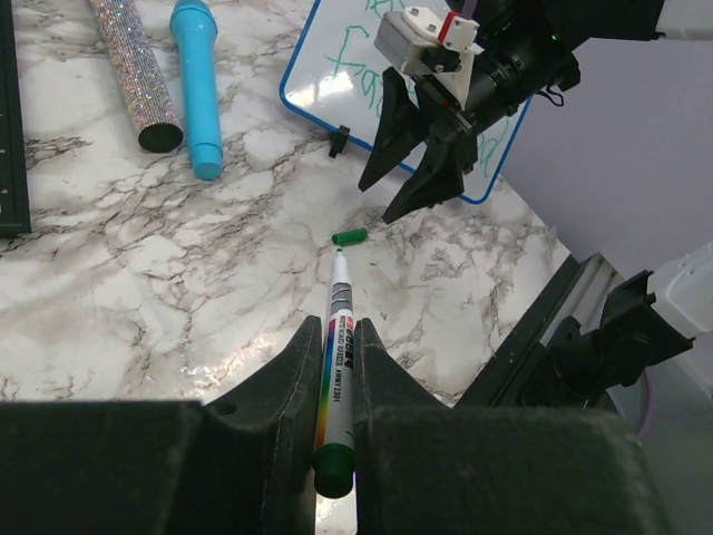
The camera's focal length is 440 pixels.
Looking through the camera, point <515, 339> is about 51.8 cm away.
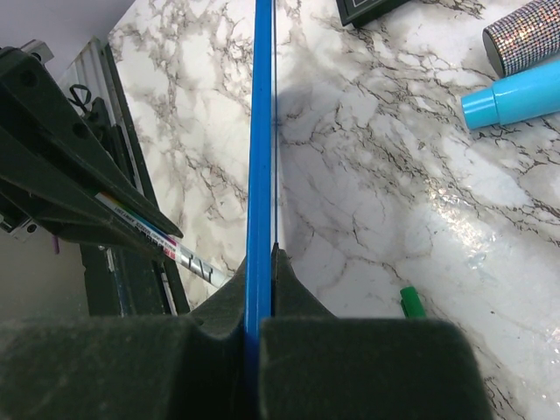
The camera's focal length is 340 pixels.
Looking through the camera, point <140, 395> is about 3.0 cm away.
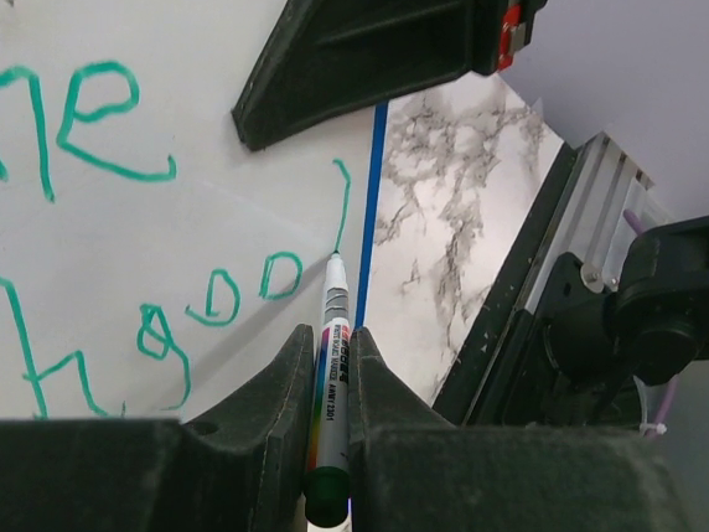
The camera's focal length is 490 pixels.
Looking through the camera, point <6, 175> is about 12.3 cm away.
